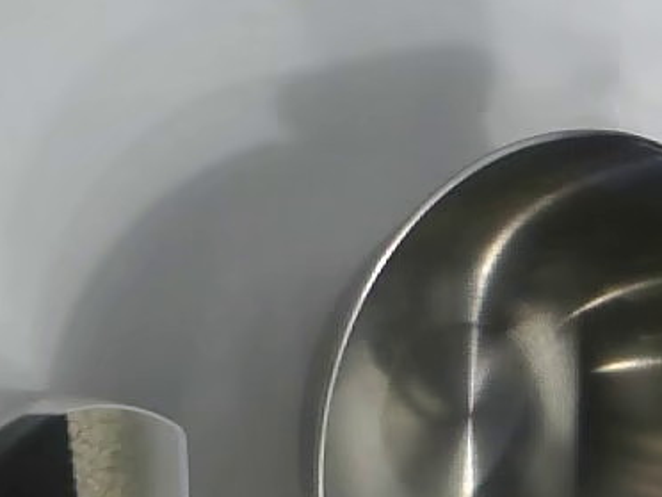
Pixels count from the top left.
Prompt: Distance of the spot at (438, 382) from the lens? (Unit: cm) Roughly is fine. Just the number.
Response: 39

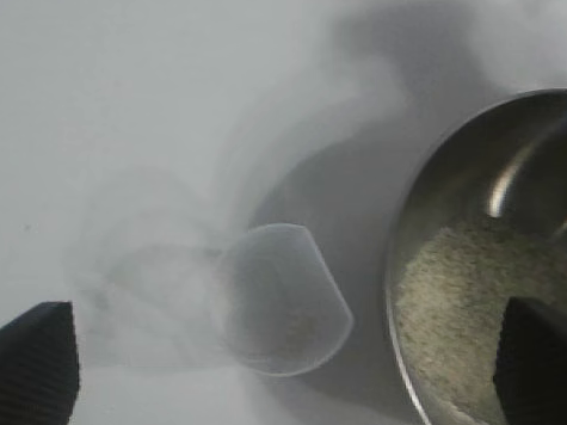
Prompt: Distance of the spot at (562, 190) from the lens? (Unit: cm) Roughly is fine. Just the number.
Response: 38

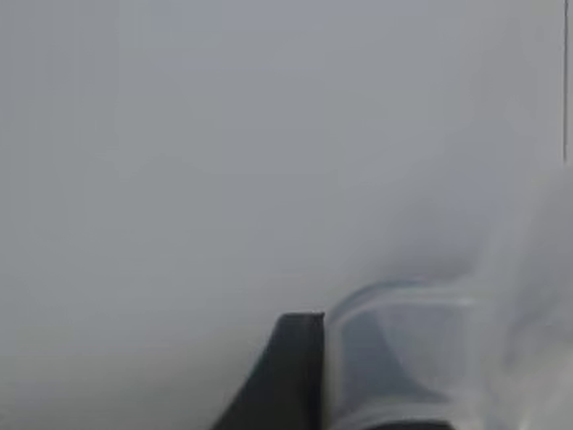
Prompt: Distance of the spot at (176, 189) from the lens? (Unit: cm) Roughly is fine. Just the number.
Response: 48

